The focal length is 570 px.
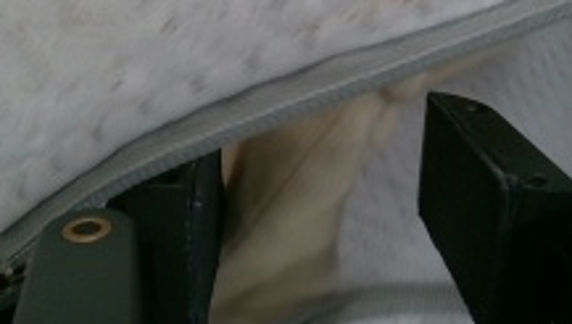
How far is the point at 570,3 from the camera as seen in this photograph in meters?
0.082

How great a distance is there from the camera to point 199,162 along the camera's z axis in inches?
3.38

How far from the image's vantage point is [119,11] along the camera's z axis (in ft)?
0.285

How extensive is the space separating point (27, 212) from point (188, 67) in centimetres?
3.4

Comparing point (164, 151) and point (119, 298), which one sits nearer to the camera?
point (119, 298)

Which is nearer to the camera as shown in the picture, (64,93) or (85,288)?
(85,288)

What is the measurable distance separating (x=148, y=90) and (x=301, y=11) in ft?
0.084

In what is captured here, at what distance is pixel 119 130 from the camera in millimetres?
85

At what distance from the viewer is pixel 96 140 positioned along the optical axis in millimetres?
86

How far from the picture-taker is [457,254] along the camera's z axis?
3.46 inches

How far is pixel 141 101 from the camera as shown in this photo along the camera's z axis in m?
0.085

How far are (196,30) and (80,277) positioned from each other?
0.132ft

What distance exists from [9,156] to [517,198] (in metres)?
0.075

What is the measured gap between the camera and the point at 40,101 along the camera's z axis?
0.290 ft

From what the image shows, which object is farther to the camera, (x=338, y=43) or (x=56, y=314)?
(x=338, y=43)

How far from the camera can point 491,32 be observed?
0.277 ft

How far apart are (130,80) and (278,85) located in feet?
0.073

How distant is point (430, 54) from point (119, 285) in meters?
0.055

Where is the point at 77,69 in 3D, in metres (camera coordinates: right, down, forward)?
(-0.032, -0.014, 0.087)

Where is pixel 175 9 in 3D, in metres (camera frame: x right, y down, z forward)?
(-0.017, -0.023, 0.085)

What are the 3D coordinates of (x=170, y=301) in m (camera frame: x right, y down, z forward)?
(-0.016, 0.019, 0.080)
